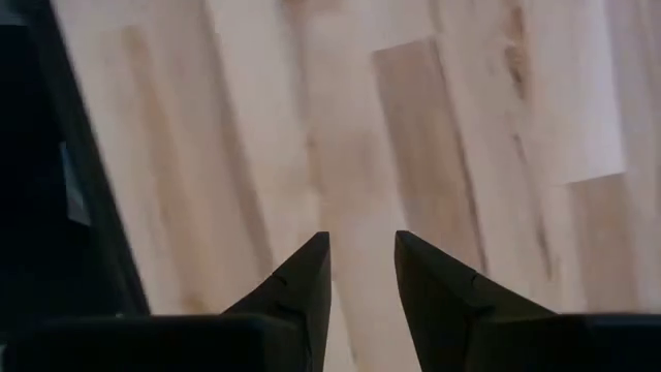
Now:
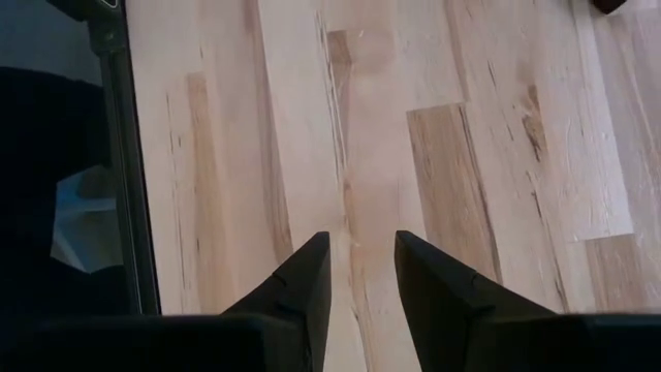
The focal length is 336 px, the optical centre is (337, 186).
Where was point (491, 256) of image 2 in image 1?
[469, 210]
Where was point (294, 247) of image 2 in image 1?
[262, 210]
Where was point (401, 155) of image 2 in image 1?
[367, 103]
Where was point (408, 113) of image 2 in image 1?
[374, 53]
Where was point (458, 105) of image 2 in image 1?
[430, 39]
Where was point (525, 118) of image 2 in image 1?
[507, 49]
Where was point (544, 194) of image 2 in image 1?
[528, 136]
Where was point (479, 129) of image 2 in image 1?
[455, 67]
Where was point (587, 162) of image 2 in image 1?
[577, 96]
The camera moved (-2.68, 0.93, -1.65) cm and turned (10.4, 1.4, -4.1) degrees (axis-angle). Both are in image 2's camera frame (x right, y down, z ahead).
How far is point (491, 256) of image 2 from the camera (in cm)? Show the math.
Match in image 1: (469, 210)
Lens distortion: small
Corrected for the turn = (469, 210) rotated by (-10.4, -1.4, 4.1) degrees = (459, 282)
Parallax in x = 459 - 491 = -32 px
Pixels from centre = 459 - 337 = 122 px
Depth = (focal length * move right - pixels from centre * move ahead) / parallax = (336 * (-2.68) - 122 * (-1.65)) / (-32) = (-900.48 - (-201.3)) / (-32) = -699.18 / (-32) = 21.8 cm
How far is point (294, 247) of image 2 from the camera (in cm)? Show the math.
Match in image 1: (262, 210)
Lens distortion: small
Corrected for the turn = (262, 210) rotated by (-10.4, -1.4, 4.1) degrees = (247, 267)
Parallax in x = 247 - 294 = -47 px
Pixels from centre = 247 - 337 = -90 px
Depth = (focal length * move right - pixels from centre * move ahead) / parallax = (336 * (-2.68) - (-90) * (-1.65)) / (-47) = (-900.48 - 148.5) / (-47) = -1048.98 / (-47) = 22.3 cm
